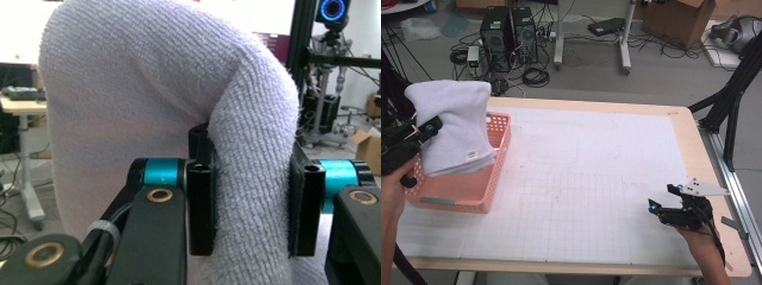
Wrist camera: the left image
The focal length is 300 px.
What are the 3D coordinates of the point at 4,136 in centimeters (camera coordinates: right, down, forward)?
(-148.5, -5.2, 252.8)

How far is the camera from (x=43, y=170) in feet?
7.44

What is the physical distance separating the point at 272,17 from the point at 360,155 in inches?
80.95

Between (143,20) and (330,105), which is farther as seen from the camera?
(330,105)

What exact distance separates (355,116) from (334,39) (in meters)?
3.92

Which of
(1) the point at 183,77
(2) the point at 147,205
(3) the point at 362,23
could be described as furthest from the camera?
(3) the point at 362,23

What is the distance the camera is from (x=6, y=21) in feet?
5.08

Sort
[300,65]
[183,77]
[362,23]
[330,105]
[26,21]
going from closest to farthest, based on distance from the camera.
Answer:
1. [183,77]
2. [300,65]
3. [26,21]
4. [330,105]
5. [362,23]

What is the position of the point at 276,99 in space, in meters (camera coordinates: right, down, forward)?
(0.024, -0.012, 0.083)

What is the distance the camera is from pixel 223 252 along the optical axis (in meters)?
0.08

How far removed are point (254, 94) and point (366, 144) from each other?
10.215 ft

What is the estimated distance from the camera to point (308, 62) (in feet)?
4.81

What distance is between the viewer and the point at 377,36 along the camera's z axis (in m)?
4.53

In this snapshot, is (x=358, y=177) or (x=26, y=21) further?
(x=26, y=21)

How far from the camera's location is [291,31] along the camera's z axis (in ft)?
4.76

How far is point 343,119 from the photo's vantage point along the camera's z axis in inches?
181.68

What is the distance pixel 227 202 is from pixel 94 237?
0.111ft

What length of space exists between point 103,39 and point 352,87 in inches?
209.92

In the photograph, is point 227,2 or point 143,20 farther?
point 227,2

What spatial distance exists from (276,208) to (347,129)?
4.68 meters

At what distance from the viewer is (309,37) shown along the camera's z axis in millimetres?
1429

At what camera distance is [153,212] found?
0.07 metres

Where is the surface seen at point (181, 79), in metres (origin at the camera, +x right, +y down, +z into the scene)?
(-0.003, -0.019, 0.090)
